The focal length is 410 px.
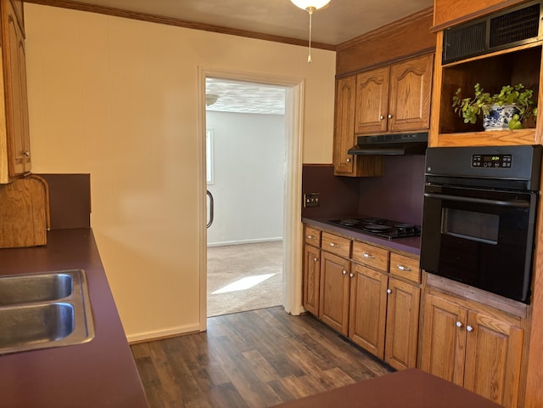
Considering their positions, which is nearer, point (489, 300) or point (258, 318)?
point (489, 300)

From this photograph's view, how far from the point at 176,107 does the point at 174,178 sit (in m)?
0.53

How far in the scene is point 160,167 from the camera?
309cm

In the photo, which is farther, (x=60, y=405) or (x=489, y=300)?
(x=489, y=300)

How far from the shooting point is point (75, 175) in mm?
2846

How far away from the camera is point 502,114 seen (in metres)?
2.01

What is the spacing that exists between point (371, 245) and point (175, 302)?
159 cm

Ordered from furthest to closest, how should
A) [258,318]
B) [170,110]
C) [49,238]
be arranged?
[258,318] > [170,110] > [49,238]

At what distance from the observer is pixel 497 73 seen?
2391 millimetres

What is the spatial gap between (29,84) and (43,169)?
55 centimetres

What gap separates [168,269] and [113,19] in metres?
1.84

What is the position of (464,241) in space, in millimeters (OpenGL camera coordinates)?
(1002, -196, -2141)

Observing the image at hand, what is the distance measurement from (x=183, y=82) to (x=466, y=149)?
6.65 feet

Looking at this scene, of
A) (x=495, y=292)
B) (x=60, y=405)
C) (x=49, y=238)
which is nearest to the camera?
(x=60, y=405)

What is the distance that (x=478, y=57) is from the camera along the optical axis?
81.7 inches

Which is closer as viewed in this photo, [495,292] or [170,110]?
[495,292]

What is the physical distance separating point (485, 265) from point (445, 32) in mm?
1250

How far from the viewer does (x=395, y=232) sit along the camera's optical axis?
2857 millimetres

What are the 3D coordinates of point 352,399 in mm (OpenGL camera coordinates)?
(176, -424, -898)

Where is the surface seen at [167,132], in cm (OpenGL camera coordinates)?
(-78, 54, -308)

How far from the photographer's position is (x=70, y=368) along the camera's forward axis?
40.4 inches

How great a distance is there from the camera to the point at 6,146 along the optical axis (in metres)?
1.67

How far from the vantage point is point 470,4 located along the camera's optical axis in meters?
2.06
